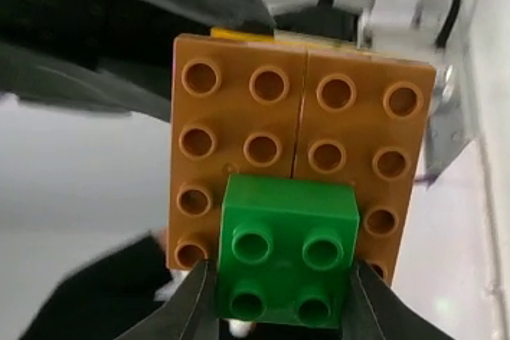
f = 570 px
**Is the breadth of the green brick at (285, 248) smaller than 6 centimetres? Answer yes or no.**
yes

**how far away is the green brick at (285, 248) from the camera in this shot
Round it.**
The camera is separated from the green brick at (285, 248) by 13 centimetres.

**How far apart are the green brick at (285, 248) and the wider brown brick at (301, 123) in real space, point to point? Round it.**
A string stretched from the green brick at (285, 248) to the wider brown brick at (301, 123) would measure 3 centimetres.

